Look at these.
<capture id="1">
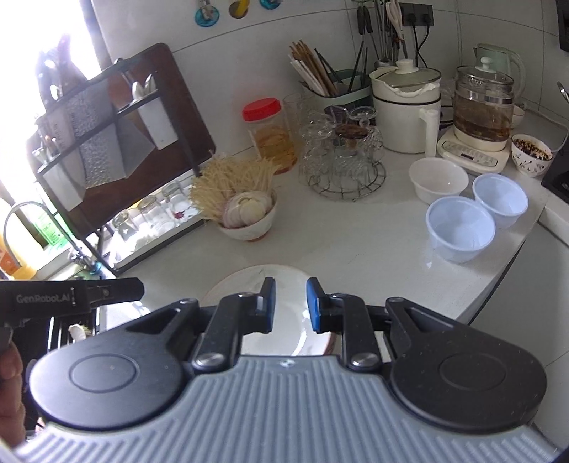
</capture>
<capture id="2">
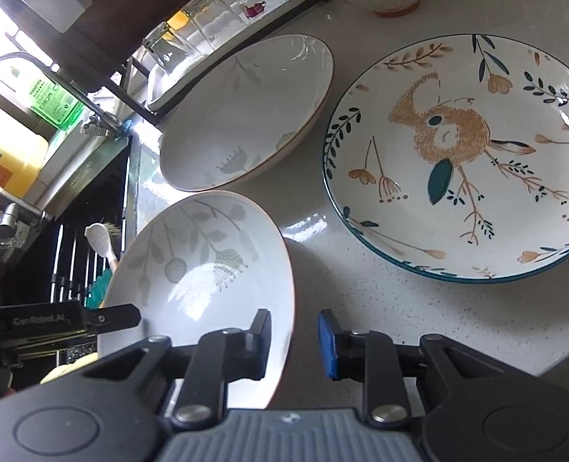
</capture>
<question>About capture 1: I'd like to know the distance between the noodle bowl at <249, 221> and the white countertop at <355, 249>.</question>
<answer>As the crow flies, the noodle bowl at <249, 221> to the white countertop at <355, 249> is 18.0 centimetres.</answer>
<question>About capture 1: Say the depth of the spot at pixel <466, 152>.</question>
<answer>Relative to the camera, the spot at pixel <466, 152> sits at a depth of 48.3 centimetres.</answer>
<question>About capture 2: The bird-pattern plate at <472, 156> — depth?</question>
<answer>The z-distance from the camera to the bird-pattern plate at <472, 156> is 17.8 centimetres.</answer>
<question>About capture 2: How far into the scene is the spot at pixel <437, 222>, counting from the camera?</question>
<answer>Measured from the camera, the spot at pixel <437, 222> is 17.5 centimetres away.</answer>
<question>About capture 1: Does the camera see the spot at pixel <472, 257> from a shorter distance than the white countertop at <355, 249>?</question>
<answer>Yes</answer>
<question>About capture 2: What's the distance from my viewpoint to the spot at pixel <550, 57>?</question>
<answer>The spot at pixel <550, 57> appears at a camera distance of 14.5 centimetres.</answer>
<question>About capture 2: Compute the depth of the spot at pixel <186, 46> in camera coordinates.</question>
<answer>From the look of it, the spot at pixel <186, 46> is 42.4 centimetres from the camera.</answer>
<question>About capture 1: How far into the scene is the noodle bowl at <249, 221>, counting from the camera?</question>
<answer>In camera coordinates, the noodle bowl at <249, 221> has a depth of 42.4 centimetres.</answer>
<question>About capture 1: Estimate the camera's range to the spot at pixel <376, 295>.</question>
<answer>The distance from the camera to the spot at pixel <376, 295> is 35.0 centimetres.</answer>
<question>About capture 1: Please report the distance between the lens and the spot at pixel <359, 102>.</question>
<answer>The camera sees the spot at pixel <359, 102> at a depth of 61.6 centimetres.</answer>
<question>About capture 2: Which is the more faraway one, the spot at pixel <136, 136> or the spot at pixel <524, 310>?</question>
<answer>Of the spot at pixel <136, 136> and the spot at pixel <524, 310>, the camera is farther from the spot at pixel <136, 136>.</answer>
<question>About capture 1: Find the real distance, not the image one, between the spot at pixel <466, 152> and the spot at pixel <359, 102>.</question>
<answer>The distance from the spot at pixel <466, 152> to the spot at pixel <359, 102> is 29.7 centimetres.</answer>
